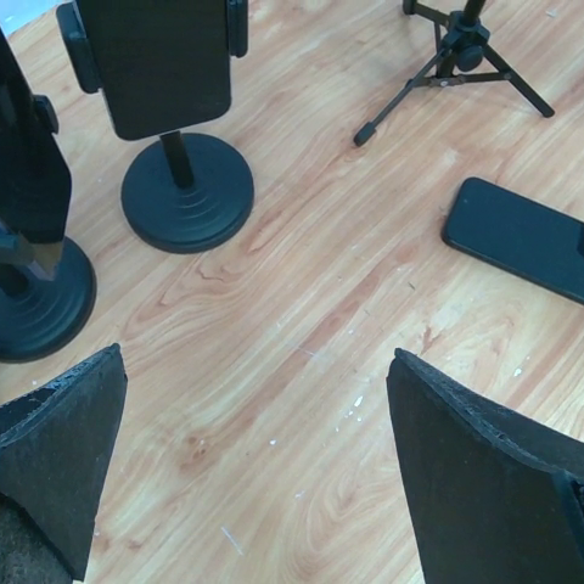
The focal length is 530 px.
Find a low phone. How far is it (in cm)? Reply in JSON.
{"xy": [159, 49], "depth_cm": 25.9}
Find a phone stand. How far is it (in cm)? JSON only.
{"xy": [189, 185], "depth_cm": 43.6}
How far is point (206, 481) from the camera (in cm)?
37.0
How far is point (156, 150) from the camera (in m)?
0.453
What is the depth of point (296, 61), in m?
0.518
